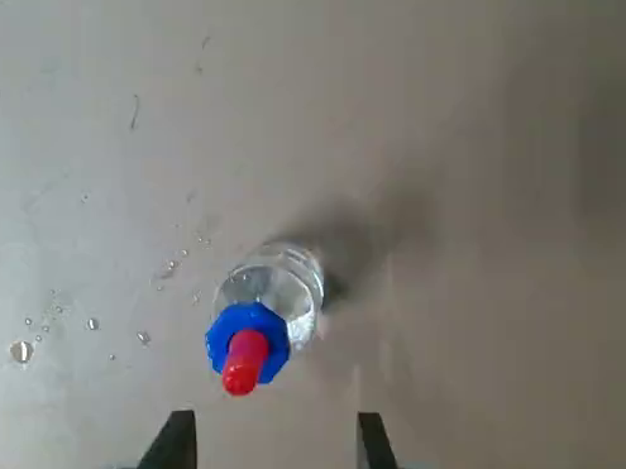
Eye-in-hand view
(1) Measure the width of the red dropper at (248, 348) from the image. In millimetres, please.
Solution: 14
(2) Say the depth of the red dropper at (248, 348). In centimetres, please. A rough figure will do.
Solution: 19
